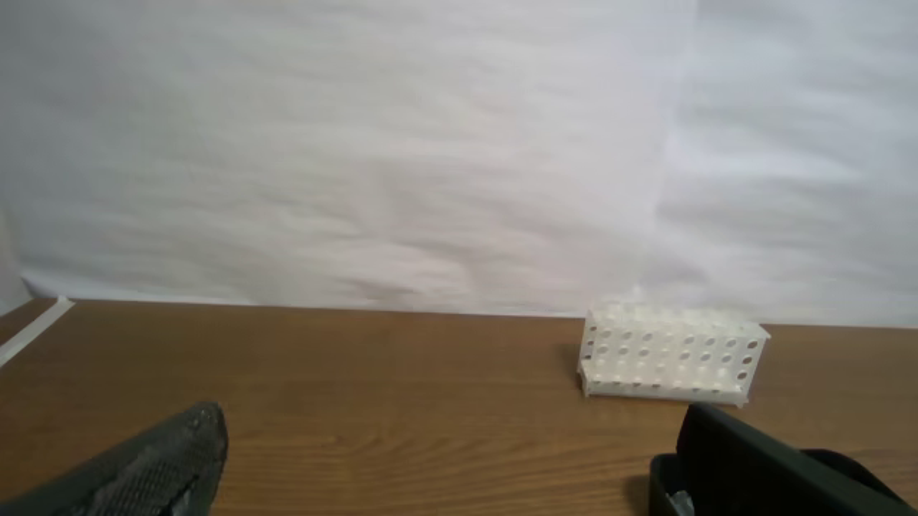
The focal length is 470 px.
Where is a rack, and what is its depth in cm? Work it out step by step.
Position in the image: (670, 356)
Opposite edges: (670, 399), (677, 308)
Apparent size = √((677 - 670)² + (399 - 308)²) = 91 px
Actual size ≈ 10.2 cm
Depth = focal length · actual size / apparent size = 470 · 10.2 / 91 = 52.7 cm
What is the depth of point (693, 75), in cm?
56.8
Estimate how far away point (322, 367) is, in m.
0.54
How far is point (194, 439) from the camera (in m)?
0.09
